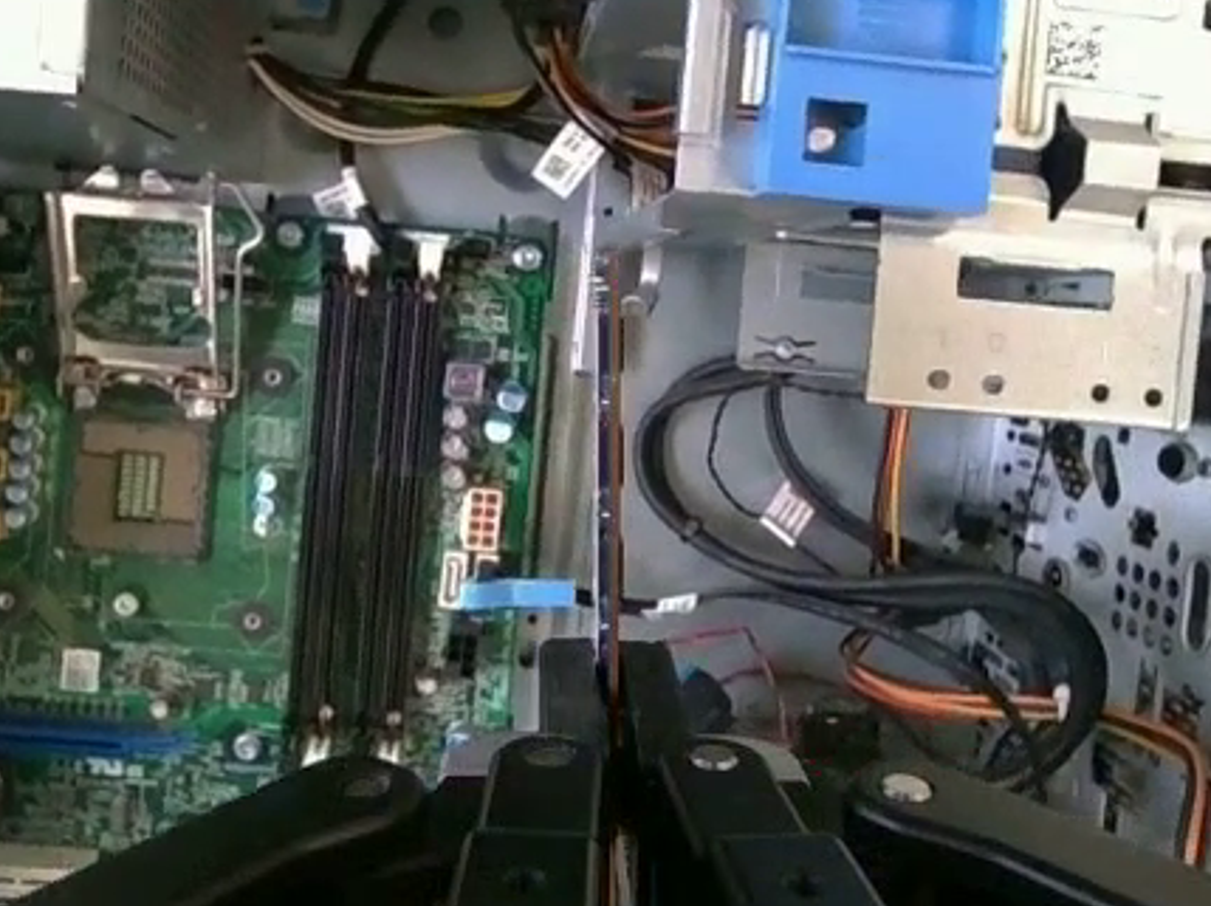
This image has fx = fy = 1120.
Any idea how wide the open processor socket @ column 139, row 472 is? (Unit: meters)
0.040m

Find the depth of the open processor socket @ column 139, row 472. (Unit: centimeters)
33.7cm

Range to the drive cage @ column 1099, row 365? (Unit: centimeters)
20.1cm

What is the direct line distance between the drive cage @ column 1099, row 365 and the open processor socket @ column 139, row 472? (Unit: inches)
10.3in

